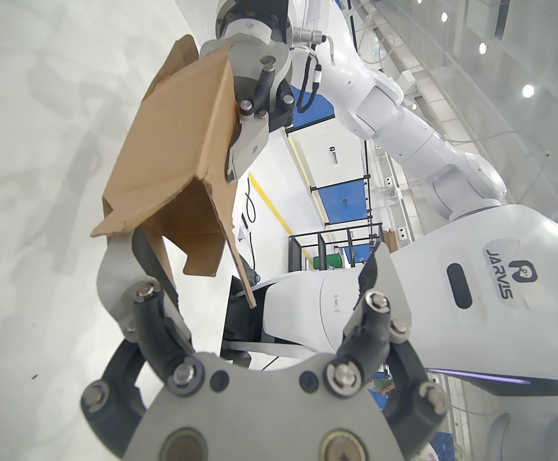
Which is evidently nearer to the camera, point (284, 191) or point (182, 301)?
point (182, 301)

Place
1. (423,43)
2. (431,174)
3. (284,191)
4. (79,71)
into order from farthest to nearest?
(423,43) > (284,191) > (431,174) > (79,71)

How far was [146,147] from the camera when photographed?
4.40 inches

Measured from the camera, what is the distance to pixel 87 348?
196mm

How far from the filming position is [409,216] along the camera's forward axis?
4640 millimetres

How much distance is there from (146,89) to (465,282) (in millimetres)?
563

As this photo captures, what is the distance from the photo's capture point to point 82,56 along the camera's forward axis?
0.22m

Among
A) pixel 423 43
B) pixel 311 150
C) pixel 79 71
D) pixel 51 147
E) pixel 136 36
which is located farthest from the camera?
pixel 423 43

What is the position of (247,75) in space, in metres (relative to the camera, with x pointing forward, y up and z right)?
(0.148, 0.115, -0.014)

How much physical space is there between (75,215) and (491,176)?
2.175 ft

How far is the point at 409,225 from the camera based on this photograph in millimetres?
4549

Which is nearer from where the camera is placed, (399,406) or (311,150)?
(399,406)

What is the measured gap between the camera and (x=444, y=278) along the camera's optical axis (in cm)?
32.3

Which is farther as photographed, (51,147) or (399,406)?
(51,147)

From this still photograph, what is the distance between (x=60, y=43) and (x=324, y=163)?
375.3 centimetres

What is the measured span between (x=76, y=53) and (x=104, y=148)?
112 millimetres

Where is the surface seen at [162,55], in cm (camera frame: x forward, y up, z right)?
(34.2, 30.9, -18.1)

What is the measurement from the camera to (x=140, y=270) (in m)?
0.09

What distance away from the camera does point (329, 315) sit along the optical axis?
1.522 feet

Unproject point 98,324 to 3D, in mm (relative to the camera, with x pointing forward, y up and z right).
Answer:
(209, -95, -177)

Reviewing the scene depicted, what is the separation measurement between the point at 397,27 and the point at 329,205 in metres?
4.47

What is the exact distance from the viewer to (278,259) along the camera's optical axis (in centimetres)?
225.1

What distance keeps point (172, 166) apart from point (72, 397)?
0.24 metres
